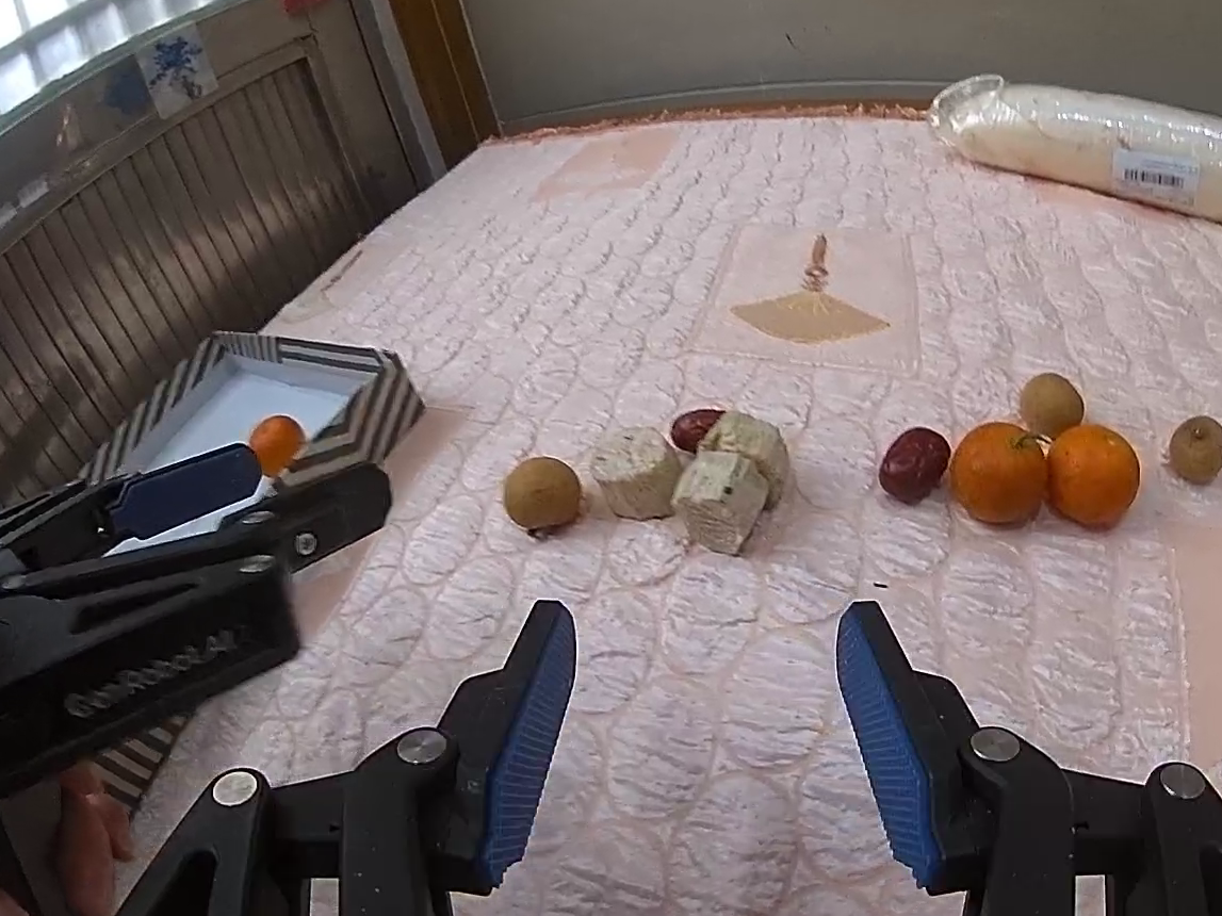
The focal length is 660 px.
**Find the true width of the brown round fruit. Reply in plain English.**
I'd say 2.9 cm.

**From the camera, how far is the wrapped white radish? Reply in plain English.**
30.7 cm from the camera.

